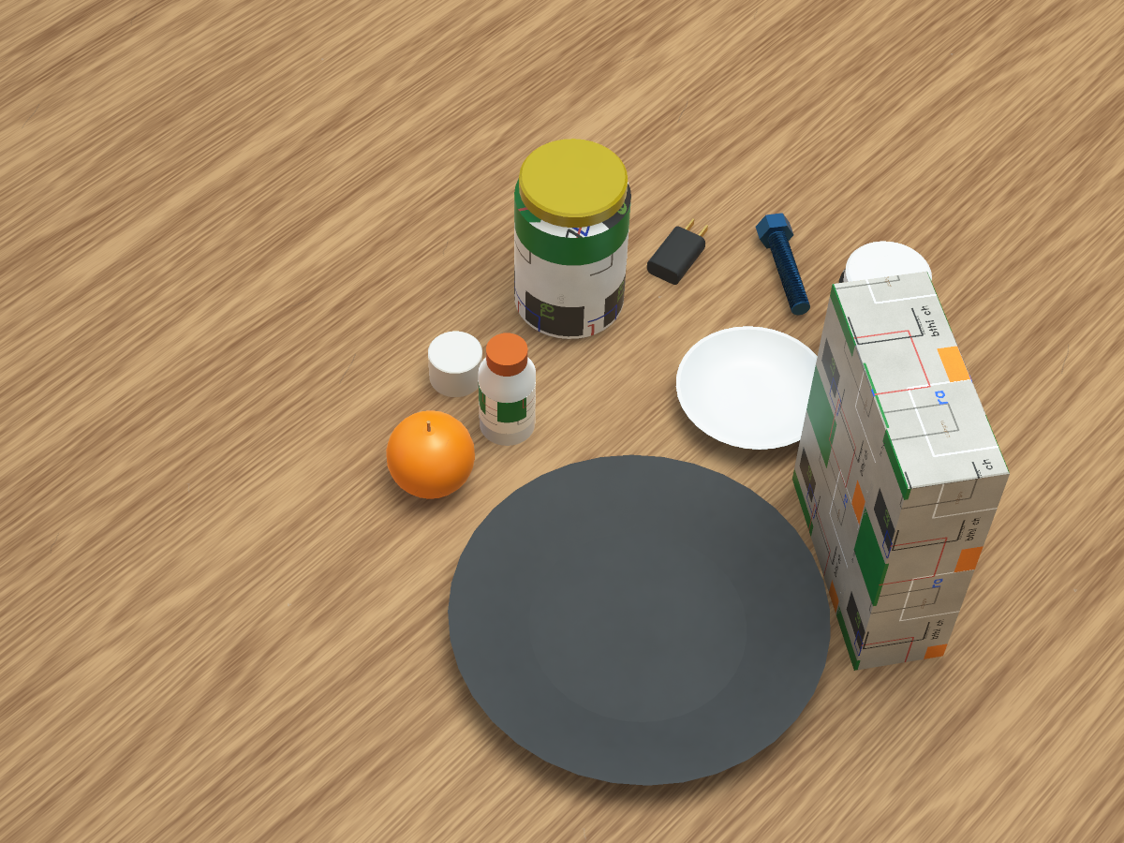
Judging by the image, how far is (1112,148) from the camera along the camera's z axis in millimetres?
1616

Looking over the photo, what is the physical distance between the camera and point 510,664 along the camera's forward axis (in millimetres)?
1292

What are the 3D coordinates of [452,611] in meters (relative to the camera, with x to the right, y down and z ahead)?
(-0.075, 0.131, 1.301)

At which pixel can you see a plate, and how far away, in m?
(639,620), 1.322 m

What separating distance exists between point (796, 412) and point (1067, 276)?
0.896ft

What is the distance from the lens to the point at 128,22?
1.687 meters

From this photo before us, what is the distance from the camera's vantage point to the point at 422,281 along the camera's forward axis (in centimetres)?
151.1

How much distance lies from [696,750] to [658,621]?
0.108 meters

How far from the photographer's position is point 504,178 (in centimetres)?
158.1

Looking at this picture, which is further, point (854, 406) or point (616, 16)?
point (616, 16)

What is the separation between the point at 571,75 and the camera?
165.7 cm

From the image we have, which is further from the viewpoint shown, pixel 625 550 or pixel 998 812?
pixel 625 550

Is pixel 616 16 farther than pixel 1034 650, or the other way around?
pixel 616 16

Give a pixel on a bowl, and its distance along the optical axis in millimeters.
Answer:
(747, 386), 1448 millimeters

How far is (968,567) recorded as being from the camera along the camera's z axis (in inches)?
47.99

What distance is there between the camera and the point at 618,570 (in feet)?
4.416

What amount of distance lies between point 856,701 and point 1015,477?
234 millimetres

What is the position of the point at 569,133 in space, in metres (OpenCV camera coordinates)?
(0.007, -0.247, 1.614)

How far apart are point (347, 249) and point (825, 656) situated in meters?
0.524
